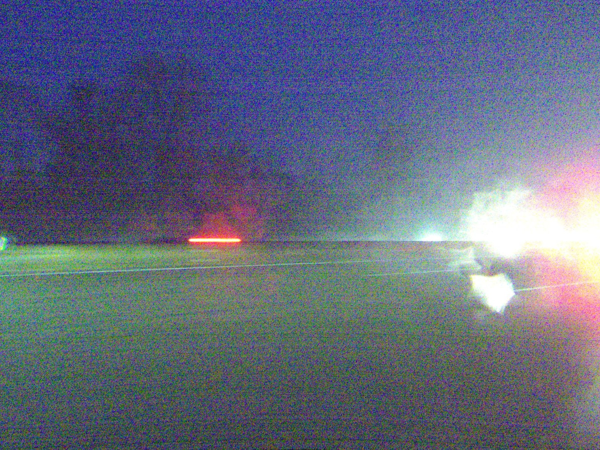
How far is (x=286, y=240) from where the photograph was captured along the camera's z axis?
19.2 metres

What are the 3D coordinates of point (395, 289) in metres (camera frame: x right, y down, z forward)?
(2.26, 1.48, 8.79)

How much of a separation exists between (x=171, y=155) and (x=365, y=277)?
200ft

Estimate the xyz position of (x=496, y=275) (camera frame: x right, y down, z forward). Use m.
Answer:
(6.04, 1.50, 11.40)

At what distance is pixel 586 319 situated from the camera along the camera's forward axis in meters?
6.34

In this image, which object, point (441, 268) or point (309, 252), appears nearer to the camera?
point (441, 268)

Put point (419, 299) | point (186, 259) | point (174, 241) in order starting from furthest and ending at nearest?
point (174, 241), point (186, 259), point (419, 299)

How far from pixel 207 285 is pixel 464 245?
59.6 ft

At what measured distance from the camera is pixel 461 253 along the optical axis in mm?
21291

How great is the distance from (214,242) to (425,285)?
821cm

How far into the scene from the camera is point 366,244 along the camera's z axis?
59.9ft

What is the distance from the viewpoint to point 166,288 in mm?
8578

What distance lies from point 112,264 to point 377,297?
9.04 m

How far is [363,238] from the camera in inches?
862

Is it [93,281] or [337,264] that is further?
[337,264]

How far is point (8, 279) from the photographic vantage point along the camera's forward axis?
29.6 ft

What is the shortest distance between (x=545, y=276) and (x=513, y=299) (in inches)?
205

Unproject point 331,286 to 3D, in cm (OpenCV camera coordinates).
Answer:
(78, 147, 922)

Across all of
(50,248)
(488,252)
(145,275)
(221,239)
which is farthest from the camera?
(488,252)

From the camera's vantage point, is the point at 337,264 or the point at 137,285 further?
the point at 337,264

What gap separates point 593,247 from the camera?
1690 centimetres

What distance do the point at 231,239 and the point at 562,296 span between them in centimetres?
1312

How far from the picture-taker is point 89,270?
10764mm
